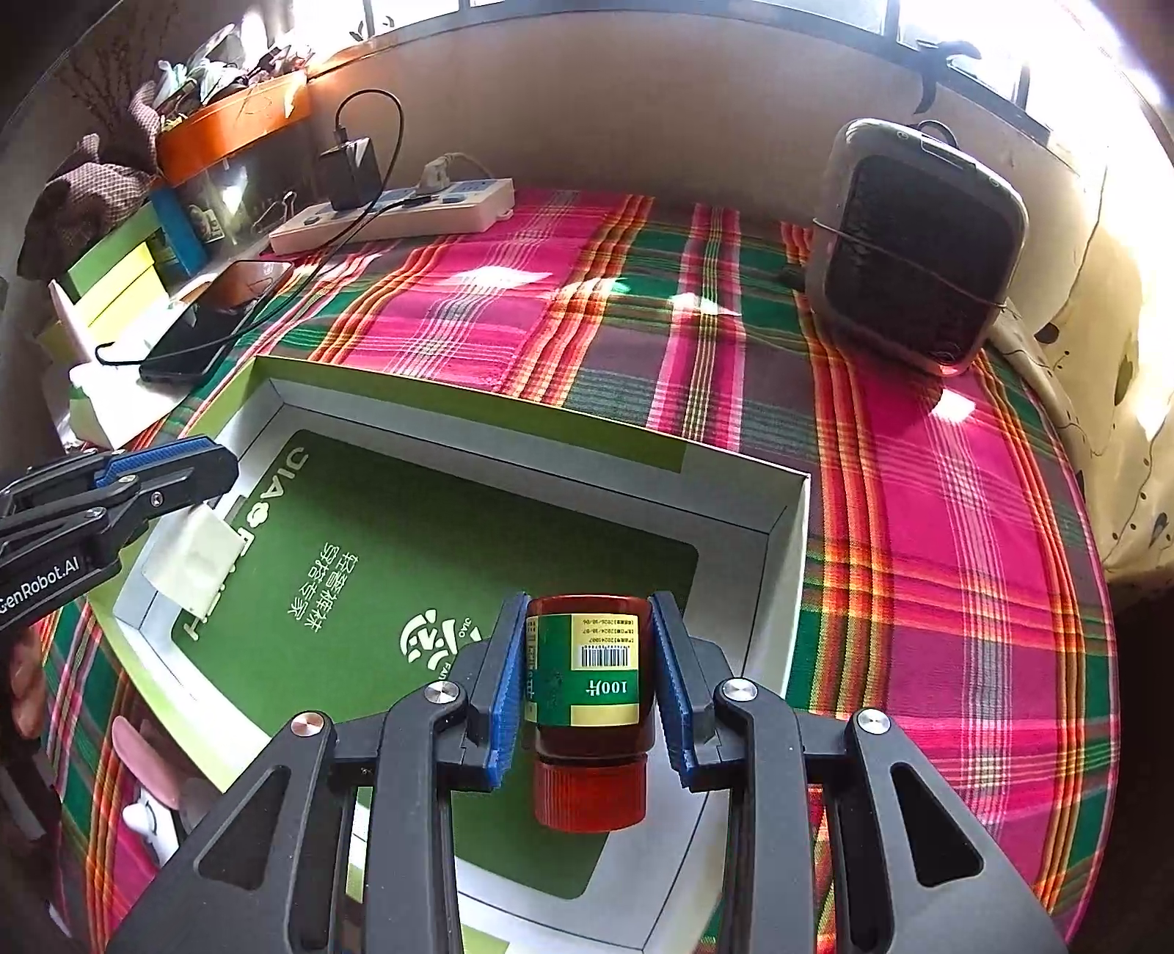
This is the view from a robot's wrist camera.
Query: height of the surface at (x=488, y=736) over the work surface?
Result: Its height is 0.055 m.
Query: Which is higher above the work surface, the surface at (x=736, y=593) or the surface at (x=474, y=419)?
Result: The surface at (x=474, y=419) is higher.
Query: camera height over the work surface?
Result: The camera is at 0.134 m.
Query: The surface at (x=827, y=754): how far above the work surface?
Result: It's 0.057 m up.
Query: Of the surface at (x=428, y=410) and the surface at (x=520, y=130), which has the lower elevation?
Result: The surface at (x=428, y=410) is lower.
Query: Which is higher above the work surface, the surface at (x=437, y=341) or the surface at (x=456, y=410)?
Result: The surface at (x=456, y=410) is higher.
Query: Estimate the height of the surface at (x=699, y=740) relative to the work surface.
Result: It's 0.055 m up.
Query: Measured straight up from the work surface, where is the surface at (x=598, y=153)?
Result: Its height is 0.033 m.
